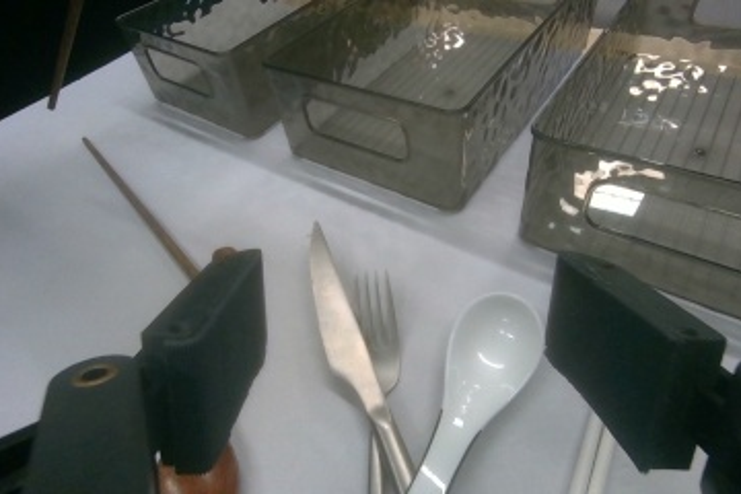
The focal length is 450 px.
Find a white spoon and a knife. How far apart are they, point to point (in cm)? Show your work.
White spoon: at (499, 334), depth ≈ 21.7 cm
Knife: at (346, 350), depth ≈ 22.1 cm
Offset in the image plane ≈ 7.4 cm
Depth offset = 22.1 − 21.7 = 0.4 cm
Total distance = √(offset in the image plane² + depth offset²) = √(7.4² + 0.4²) = 7.4 cm
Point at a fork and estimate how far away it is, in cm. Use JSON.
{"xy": [373, 295], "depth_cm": 25.9}
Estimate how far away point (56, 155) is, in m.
0.404
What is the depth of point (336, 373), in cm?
21.5
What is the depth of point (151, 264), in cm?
29.7
